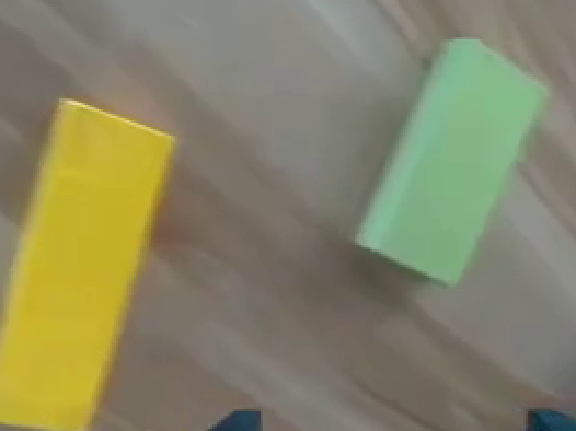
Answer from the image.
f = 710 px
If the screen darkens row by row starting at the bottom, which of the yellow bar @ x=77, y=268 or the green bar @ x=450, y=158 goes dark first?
the yellow bar
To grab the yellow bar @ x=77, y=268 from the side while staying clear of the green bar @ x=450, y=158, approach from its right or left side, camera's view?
left
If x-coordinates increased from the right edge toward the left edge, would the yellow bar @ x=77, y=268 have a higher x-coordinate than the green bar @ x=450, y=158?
yes
